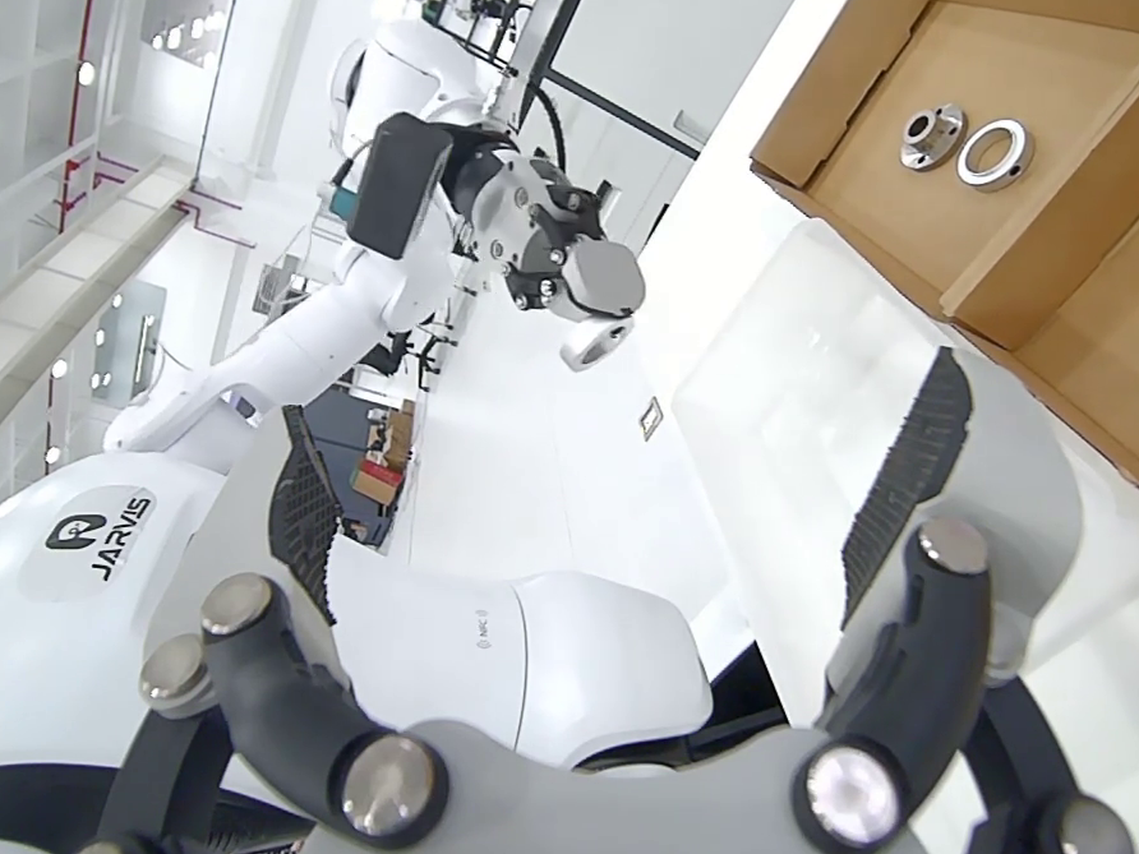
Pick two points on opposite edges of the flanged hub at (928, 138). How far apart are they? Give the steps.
Real size ≈ 5.8 cm
Edge pixels: (908, 167), (952, 104)
Apparent size = √((952 - 908)² + (167 - 104)²) = 77 px
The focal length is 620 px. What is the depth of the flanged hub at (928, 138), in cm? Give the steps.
Distance = focal length × real size / apparent size = 620 × 5.8 / 77 = 46.7 cm
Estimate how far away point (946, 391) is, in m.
0.089
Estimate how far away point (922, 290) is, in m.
0.419
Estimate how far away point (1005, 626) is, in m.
0.072
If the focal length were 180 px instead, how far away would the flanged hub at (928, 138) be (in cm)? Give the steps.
Distance = focal length × real size / apparent size = 180 × 5.8 / 77 = 13.6 cm
